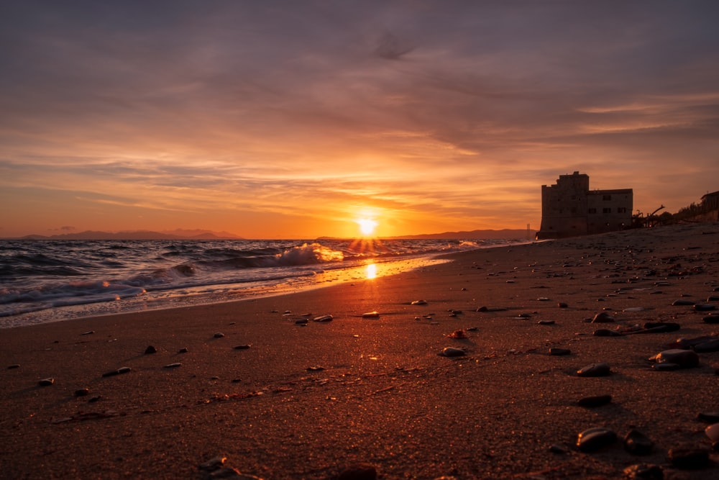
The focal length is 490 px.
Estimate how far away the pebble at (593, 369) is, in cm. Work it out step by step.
Endpoints: (576, 371), (610, 368)
Actual size ≈ 19.9 cm
Size in the image = √((610 − 576)² + (371 − 368)²) = 34 px
Distance = focal length × actual size / size in the image = 490 × 19.9 / 34 = 286.8 cm
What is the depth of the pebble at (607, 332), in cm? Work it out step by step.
Endpoints: (593, 334), (622, 334)
Actual size ≈ 23.1 cm
Size in the image = 622 − 593 = 29 px
Distance = focal length × actual size / size in the image = 490 × 23.1 / 29 = 390.3 cm
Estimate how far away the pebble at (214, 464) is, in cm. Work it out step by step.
Endpoints: (199, 467), (226, 460)
Actual size ≈ 11.3 cm
Size in the image = √((226 − 199)² + (467 − 460)²) = 28 px
Distance = focal length × actual size / size in the image = 490 × 11.3 / 28 = 197.8 cm
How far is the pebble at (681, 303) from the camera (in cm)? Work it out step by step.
Endpoints: (672, 302), (695, 302)
Actual size ≈ 24.1 cm
Size in the image = 695 − 672 = 23 px
Distance = focal length × actual size / size in the image = 490 × 24.1 / 23 = 513.4 cm
